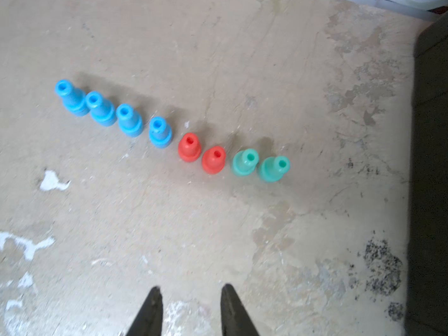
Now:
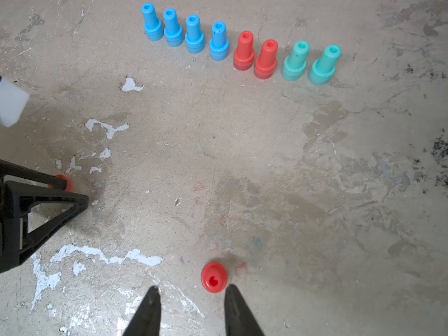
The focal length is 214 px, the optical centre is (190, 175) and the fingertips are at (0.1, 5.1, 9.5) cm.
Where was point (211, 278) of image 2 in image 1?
out of view
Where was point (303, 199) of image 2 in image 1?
[252, 317]
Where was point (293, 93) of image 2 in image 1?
[243, 192]
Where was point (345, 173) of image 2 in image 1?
[291, 284]
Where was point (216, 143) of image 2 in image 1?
[162, 259]
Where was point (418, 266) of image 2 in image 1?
out of view
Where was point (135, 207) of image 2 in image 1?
out of view
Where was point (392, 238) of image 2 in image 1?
out of view
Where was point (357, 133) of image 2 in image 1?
[302, 239]
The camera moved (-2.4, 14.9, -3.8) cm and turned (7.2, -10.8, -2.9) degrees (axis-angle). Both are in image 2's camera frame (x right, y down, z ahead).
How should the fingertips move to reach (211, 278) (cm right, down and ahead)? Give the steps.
In image 1: out of view, so can't triangulate
Depth ≈ 19.2 cm
Right of the camera ≈ 1.8 cm
Down from the camera ≈ 8.6 cm
From the fingertips = (right, down, depth) - fingertips = (1.8, 8.6, 19.2) - (0.1, 5.1, 9.5) = (1.7, 3.5, 9.7) cm
If I closed now, would that point be between the fingertips? no
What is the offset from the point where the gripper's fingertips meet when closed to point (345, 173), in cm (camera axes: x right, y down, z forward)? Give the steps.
In image 1: (291, 284)
Lens distortion: small
With the camera's turn undone = (291, 284) rotated by (-7.2, 10.8, 2.9) degrees = (350, 344)
Shift in y = 344 - 173 = 171 px
Pixels from centre = 344 - 175 = 169 px
Depth = (focal length * move down - pixels from centre * move ahead) / shift = (214 * 14.9 - 169 * (-3.8)) / 171 = (3188.6 - (-642.2)) / 171 = 3830.8 / 171 = 22.4 cm
Right of the camera = (x - centre x) * depth / focal length = (345 - 190) * 22.4 / 214 = 16.2 cm
Down from the camera = (y - centre y) * depth / focal length = (173 - 175) * 22.4 / 214 = -0.2 cm
From the fingertips = (right, down, depth) - fingertips = (16.2, -0.2, 22.4) - (0.1, 5.1, 9.5) = (16.1, -5.3, 12.9) cm
If I closed now, would that point be between the fingertips? no
